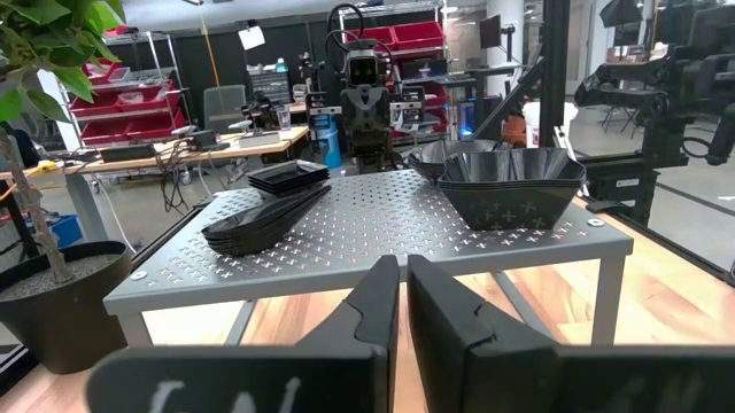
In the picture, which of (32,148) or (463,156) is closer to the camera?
(463,156)

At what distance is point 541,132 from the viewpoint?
74.2cm

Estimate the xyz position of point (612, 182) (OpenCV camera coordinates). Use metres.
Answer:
(0.500, -0.058, 0.762)

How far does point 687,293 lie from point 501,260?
301 mm

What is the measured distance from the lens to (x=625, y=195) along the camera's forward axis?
769 millimetres

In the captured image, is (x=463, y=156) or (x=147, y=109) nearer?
(x=463, y=156)

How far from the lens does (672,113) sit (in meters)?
0.727

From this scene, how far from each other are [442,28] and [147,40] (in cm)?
360.2

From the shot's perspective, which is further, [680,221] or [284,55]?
[284,55]

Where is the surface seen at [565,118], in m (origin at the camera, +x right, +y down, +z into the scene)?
(0.383, -0.181, 0.725)

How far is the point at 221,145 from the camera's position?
216.8cm

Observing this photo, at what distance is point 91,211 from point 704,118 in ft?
10.596

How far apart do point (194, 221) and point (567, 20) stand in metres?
0.700

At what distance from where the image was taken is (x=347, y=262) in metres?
0.234

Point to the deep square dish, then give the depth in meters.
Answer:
[512,182], 0.224 meters

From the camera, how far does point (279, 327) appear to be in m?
0.404

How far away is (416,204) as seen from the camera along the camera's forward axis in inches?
12.42

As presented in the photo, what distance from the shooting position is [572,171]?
0.244 meters
